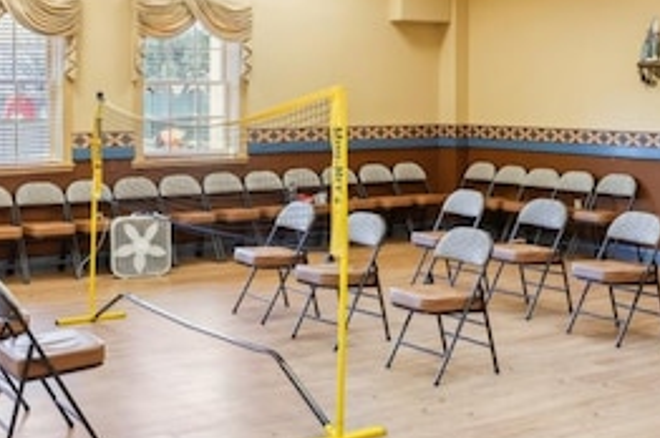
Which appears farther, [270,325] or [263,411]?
[270,325]

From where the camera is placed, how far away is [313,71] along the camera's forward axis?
11.2m

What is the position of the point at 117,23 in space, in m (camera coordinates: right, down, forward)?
(-2.09, -1.91, 9.82)

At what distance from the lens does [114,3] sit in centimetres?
978

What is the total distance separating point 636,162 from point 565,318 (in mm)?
3154

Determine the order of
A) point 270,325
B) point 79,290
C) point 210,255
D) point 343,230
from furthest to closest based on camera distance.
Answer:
1. point 210,255
2. point 79,290
3. point 270,325
4. point 343,230

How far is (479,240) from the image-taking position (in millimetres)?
6484

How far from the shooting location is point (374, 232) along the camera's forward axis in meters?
7.15

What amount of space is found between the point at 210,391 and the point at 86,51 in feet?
16.2

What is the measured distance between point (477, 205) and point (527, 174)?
2137 mm

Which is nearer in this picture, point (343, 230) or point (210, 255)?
point (343, 230)

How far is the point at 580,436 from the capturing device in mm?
5174

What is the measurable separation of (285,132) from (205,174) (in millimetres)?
1146

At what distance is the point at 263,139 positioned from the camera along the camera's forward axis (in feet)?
35.6

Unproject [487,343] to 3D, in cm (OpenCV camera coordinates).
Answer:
(102, 80, 685)

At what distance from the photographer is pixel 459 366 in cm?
636

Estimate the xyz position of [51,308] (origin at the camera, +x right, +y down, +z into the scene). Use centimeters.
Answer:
(-214, 68, 790)

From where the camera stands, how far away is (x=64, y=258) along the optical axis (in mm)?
9482

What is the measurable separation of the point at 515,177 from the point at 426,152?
1312mm

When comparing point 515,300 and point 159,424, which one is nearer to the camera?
point 159,424

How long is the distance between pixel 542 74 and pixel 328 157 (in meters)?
2.52

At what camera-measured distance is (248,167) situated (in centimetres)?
1079

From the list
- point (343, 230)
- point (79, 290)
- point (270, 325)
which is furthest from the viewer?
point (79, 290)
